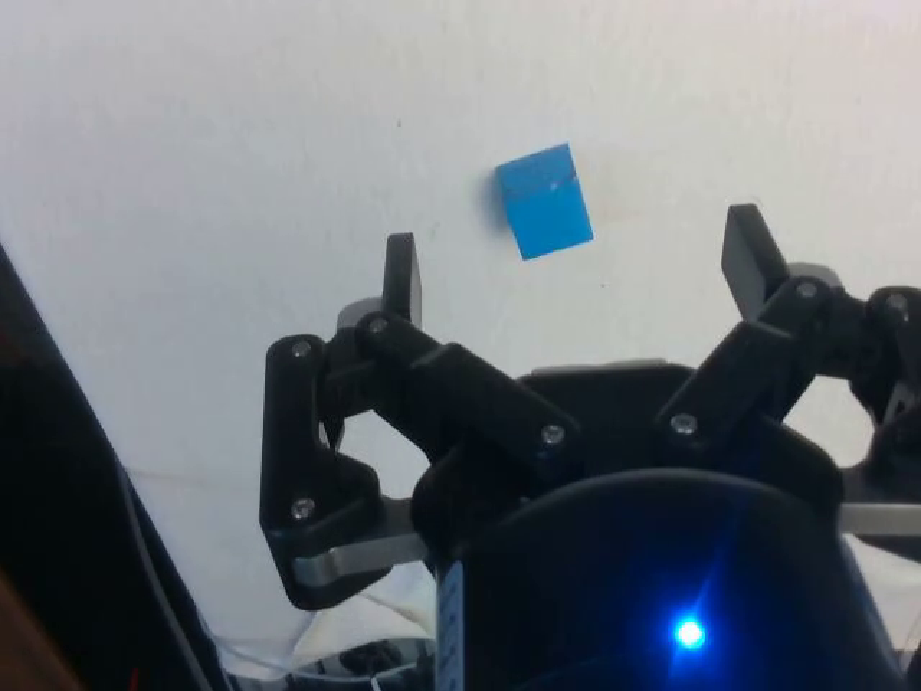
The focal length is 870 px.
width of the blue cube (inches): 1.9
